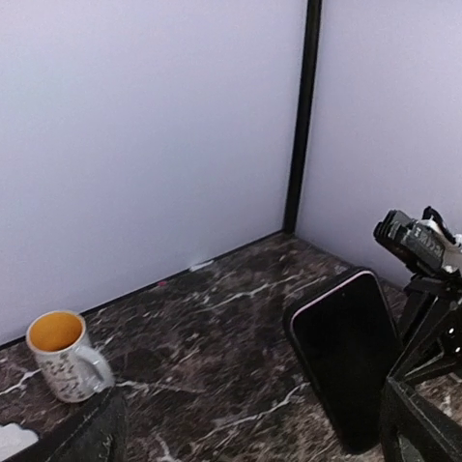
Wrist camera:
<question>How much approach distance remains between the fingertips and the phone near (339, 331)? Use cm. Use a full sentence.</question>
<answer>In the gripper's forward direction, the gap from the tips to the phone near (339, 331) measures 10.6 cm.</answer>
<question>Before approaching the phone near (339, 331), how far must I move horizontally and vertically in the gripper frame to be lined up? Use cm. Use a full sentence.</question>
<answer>To center the phone near (339, 331) on the tool axis, the gripper moves 6.0 cm right and 6.2 cm down.</answer>
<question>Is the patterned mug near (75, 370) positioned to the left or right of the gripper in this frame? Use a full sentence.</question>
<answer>To center on the patterned mug near (75, 370), the arm must translate left.</answer>
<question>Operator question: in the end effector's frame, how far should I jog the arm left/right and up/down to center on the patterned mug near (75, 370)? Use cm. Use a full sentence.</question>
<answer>In the gripper frame, pointing the fingers straight at the patterned mug near (75, 370) calls for a shift of 23.5 cm left and 23.8 cm down.</answer>
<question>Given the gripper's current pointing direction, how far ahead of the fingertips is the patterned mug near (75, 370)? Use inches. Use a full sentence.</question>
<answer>Only counting the approach direction, the patterned mug near (75, 370) is forward of the fingertip plane by 8.2 in.</answer>
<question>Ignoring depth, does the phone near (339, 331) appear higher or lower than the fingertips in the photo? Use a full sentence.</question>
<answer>In the photo, the phone near (339, 331) appears higher than the fingertips.</answer>
